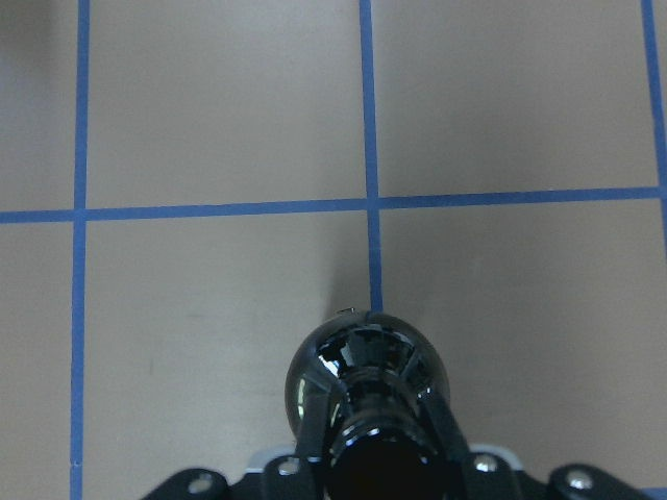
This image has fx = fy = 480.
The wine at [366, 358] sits 19.4 centimeters from the camera.
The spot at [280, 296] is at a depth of 39.0 centimeters.
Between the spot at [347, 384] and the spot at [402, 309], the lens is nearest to the spot at [347, 384].
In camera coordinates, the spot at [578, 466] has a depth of 11.2 centimeters.
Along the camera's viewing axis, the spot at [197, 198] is 39.6 centimeters out.
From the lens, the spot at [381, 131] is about 40.1 centimeters away.
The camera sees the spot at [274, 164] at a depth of 39.9 centimeters.
